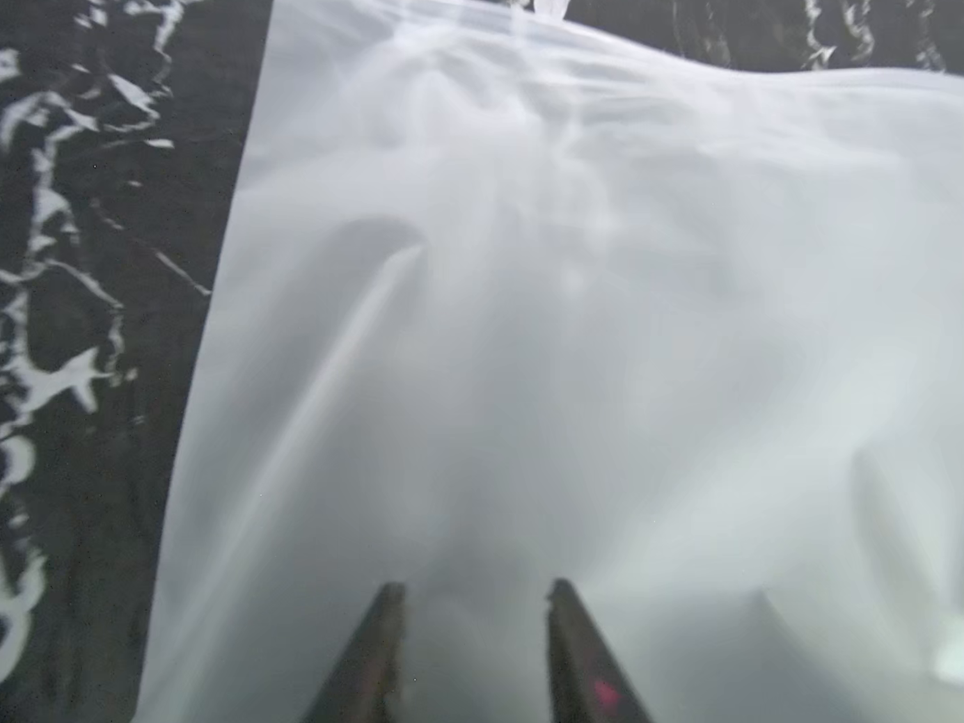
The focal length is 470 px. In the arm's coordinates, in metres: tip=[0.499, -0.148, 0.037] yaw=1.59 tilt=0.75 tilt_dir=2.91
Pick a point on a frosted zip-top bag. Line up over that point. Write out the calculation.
Frosted zip-top bag: pixel (621, 298)
Where the gripper would land: (457, 578)
Gap right in the image: about 0.047 m
Gap up in the image: about 0.072 m
Image right, in the arm's axes = (cos(yaw), sin(yaw)) = (cos(1.59), sin(1.59)) = (-0.019, 1.000)
Image up, in the arm's axes = (-sin(yaw), cos(yaw)) = (-1.000, -0.019)
Move = gap right * image right + gap up * image up = 0.047 * (-0.019, 1.000) + 0.072 * (-1.000, -0.019) = (-0.073, 0.046) m
Goal = tip + move = (0.499, -0.148) + (-0.073, 0.046) = (0.426, -0.102) m
Distance to move = sqrt((-0.073)^2 + 0.046^2) = 0.086 m
Lined up to begin with (within 0.02 m)? 0.086 >= 0.02, so no
